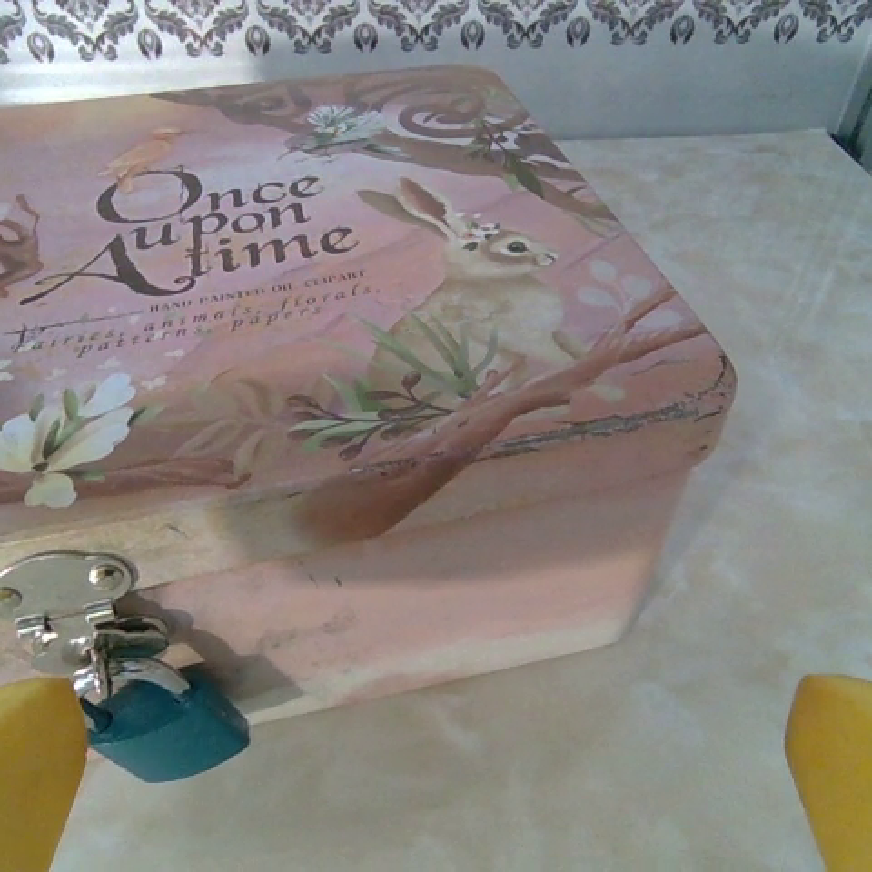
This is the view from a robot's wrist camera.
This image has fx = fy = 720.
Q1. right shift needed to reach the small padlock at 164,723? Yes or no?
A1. no

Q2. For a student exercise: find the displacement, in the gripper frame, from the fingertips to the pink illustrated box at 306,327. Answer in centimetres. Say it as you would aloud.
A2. left: three centimetres, up: three centimetres and forward: seven centimetres

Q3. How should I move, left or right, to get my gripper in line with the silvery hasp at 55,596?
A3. left

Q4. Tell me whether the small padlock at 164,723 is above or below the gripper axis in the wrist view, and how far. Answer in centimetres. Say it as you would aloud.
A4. down: three centimetres

